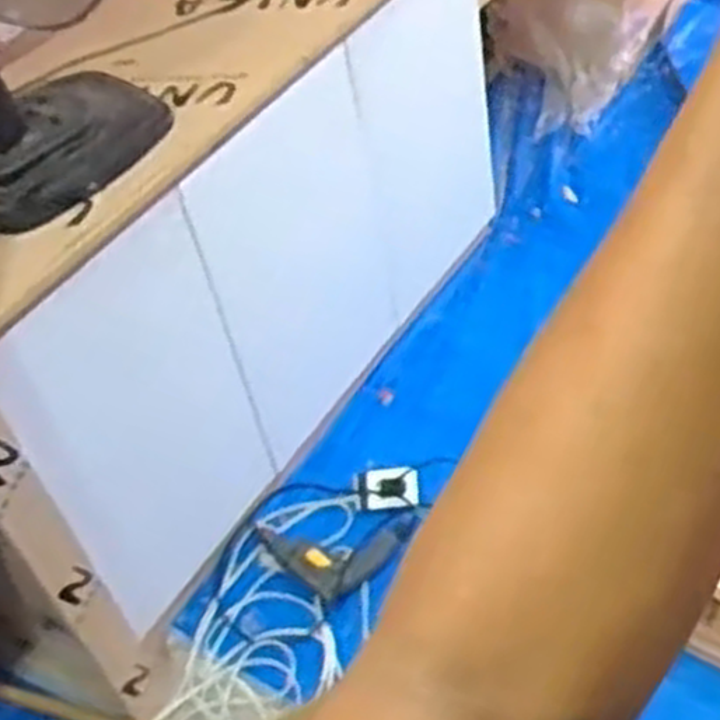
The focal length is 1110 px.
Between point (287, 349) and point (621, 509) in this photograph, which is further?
point (287, 349)

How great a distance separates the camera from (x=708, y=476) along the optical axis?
314 millimetres

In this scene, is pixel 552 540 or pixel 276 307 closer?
pixel 552 540

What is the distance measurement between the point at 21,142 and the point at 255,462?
0.769m

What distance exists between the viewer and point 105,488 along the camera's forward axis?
1882 mm

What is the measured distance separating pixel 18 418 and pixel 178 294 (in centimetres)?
29.1

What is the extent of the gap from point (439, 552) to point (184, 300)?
4.907ft

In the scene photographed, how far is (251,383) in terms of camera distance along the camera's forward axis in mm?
2038

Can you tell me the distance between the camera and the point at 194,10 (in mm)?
1878

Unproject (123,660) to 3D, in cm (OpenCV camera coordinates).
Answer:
(-35.4, 45.5, 185.6)

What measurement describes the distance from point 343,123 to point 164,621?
936 mm

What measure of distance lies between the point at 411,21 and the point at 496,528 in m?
1.791

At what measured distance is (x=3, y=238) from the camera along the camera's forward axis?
159.8 centimetres

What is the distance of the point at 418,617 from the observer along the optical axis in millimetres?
342

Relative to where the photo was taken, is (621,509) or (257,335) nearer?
(621,509)

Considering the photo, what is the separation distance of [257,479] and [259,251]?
0.480m

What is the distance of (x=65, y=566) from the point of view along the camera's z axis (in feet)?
5.459

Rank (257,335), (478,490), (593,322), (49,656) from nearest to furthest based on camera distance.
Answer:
(593,322), (478,490), (257,335), (49,656)

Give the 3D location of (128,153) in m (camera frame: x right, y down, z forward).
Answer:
(-0.338, -0.308, 1.670)

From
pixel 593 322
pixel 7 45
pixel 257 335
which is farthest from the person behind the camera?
pixel 257 335

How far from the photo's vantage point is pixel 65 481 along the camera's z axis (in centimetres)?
180.1

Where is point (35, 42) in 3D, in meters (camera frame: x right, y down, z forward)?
(-0.512, -0.509, 1.801)

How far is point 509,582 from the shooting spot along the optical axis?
1.067 ft
